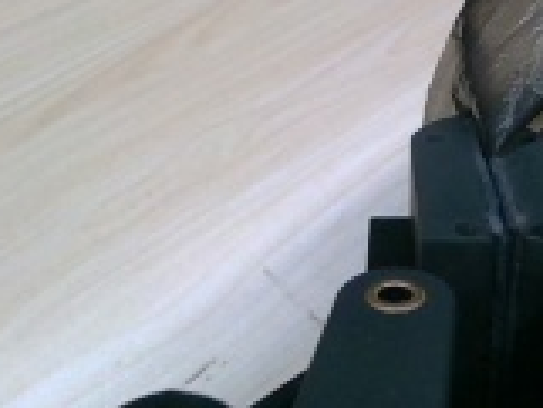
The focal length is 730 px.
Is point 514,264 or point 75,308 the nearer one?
point 514,264

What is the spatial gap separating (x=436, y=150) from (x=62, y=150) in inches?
10.24

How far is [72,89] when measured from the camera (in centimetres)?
36.0

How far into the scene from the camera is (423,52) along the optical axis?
1.189ft

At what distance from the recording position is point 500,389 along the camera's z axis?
0.270ft

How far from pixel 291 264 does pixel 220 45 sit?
0.435 ft

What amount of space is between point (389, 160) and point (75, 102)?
0.15m

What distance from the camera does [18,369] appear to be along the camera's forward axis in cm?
28.1

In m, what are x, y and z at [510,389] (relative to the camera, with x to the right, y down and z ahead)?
(0.027, 0.021, 0.082)

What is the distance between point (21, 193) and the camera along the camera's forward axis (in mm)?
326

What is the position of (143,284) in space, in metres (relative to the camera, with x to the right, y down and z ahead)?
(-0.047, 0.030, 0.296)

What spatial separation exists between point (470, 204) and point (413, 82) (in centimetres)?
27.4

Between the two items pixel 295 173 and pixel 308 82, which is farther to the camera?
pixel 308 82

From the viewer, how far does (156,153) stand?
334 millimetres

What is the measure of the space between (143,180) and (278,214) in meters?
0.06

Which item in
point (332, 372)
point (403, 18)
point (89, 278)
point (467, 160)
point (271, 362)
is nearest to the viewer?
point (332, 372)

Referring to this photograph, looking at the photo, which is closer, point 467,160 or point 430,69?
point 467,160

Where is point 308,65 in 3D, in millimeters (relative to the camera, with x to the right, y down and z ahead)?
(19, -68, 361)

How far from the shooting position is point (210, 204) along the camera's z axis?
0.32 metres

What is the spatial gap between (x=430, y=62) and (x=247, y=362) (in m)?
0.17

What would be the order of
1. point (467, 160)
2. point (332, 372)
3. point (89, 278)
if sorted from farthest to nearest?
point (89, 278) > point (467, 160) > point (332, 372)

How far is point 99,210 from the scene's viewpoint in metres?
0.32

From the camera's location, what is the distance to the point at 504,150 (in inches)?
3.95
